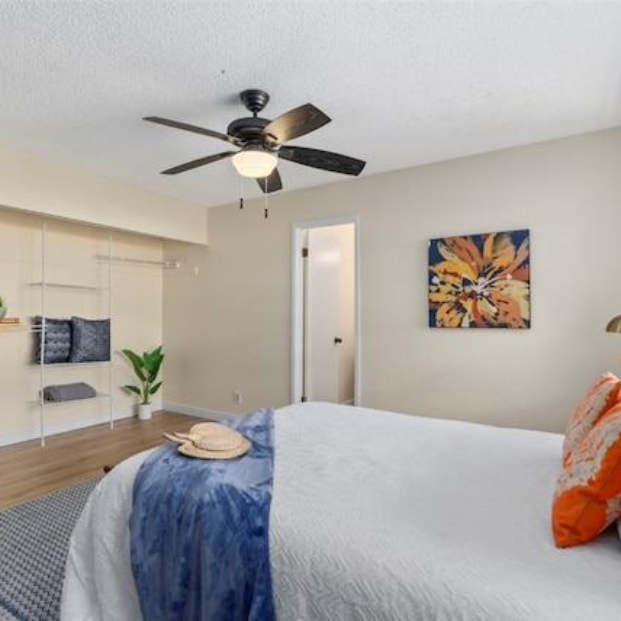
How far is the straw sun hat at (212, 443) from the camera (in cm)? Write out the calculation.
Endpoints: (169, 440), (249, 440)
Physical span ≈ 33.9 cm
Apparent span = 249 − 169 = 80 px
Focal length ≈ 440 px
Depth = focal length × physical span / apparent span = 440 × 33.9 / 80 = 186.4 cm
